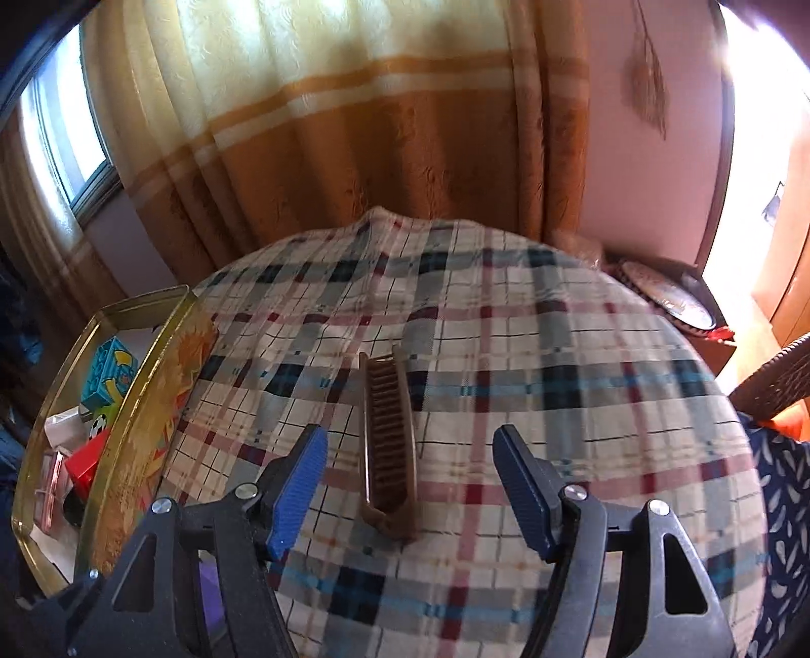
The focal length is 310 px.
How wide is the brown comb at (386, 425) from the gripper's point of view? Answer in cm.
2.4cm
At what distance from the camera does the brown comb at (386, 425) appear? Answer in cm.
14.0cm
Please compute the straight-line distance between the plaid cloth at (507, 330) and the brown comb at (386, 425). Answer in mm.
89mm
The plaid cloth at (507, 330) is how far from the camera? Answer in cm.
17.5cm
